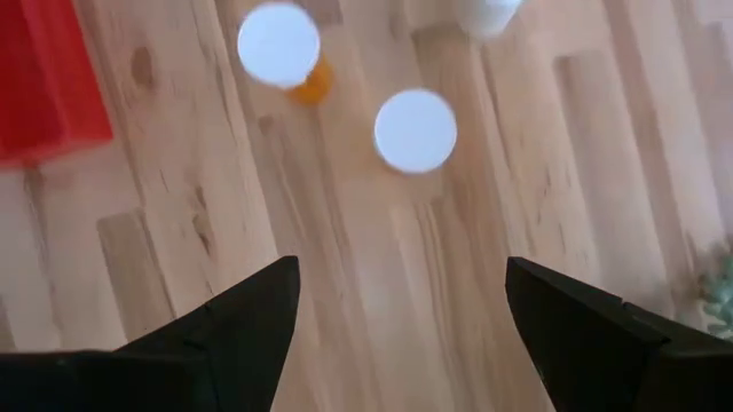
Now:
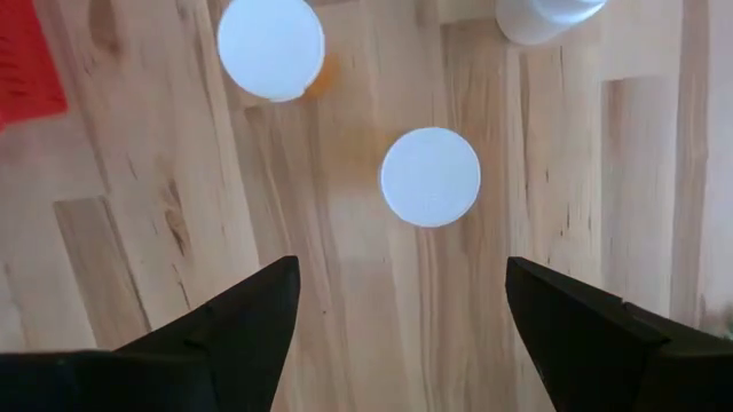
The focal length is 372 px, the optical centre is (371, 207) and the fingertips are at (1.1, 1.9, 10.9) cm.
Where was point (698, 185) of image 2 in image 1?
[654, 135]
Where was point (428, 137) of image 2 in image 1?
[409, 98]
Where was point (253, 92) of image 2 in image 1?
[267, 80]
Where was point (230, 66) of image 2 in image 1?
[248, 64]
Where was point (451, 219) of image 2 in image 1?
[439, 163]
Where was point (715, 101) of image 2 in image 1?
[649, 63]
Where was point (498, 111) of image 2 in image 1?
[470, 93]
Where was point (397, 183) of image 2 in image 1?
[390, 138]
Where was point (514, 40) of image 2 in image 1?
[473, 34]
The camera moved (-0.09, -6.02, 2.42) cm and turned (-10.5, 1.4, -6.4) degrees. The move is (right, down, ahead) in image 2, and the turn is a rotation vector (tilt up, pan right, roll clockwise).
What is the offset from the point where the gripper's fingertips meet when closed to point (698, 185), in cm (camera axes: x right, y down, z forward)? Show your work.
In image 1: (654, 135)
Lens distortion: small
Corrected for the turn = (654, 135) rotated by (10.5, -1.4, 6.4) degrees = (663, 96)
Disparity in y = 96 − 185 = -89 px
Pixels from centre = 96 − 207 = -111 px
Depth = (focal length × move down − pixels from centre × move ahead) ÷ disparity = (372 × (-6.02) − (-111) × 2.42) ÷ (-89) = (-2239.44 − (-268.62)) ÷ (-89) = -1970.82 ÷ (-89) = 22.1 cm
Right of the camera ≈ 19.7 cm
Down from the camera ≈ -1.3 cm
Offset = (right, down, depth) − fingertips = (19.7, -1.3, 22.1) − (1.1, 1.9, 10.9) = (18.6, -3.2, 11.2) cm
Between the fingers? no
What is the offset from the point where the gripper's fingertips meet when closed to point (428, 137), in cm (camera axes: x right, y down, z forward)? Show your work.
In image 1: (409, 98)
Lens distortion: small
Corrected for the turn = (409, 98) rotated by (10.5, -1.4, 6.4) degrees = (419, 24)
Disparity in y = 24 − 137 = -113 px
Pixels from centre = 24 − 207 = -183 px
Depth = (focal length × move down − pixels from centre × move ahead) ÷ disparity = (372 × (-6.02) − (-183) × 2.42) ÷ (-113) = (-2239.44 − (-442.86)) ÷ (-113) = -1796.58 ÷ (-113) = 15.9 cm
Right of the camera = (x − centre x) × depth ÷ focal length = (428 − 371) × 15.9 ÷ 372 = 2.4 cm
Down from the camera = (y − centre y) × depth ÷ focal length = (137 − 207) × 15.9 ÷ 372 = -3.0 cm
Offset = (right, down, depth) − fingertips = (2.4, -3.0, 15.9) − (1.1, 1.9, 10.9) = (1.3, -4.9, 5.0) cm
Between the fingers? no
